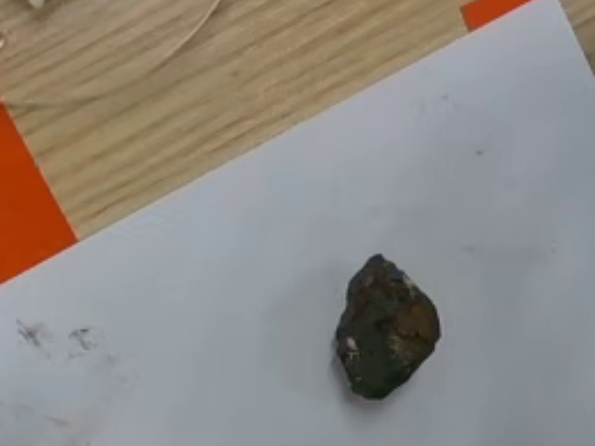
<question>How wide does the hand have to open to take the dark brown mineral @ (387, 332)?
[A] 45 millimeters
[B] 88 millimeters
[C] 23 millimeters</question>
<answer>C</answer>
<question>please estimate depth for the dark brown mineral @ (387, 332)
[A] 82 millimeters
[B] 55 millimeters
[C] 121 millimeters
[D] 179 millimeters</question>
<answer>D</answer>
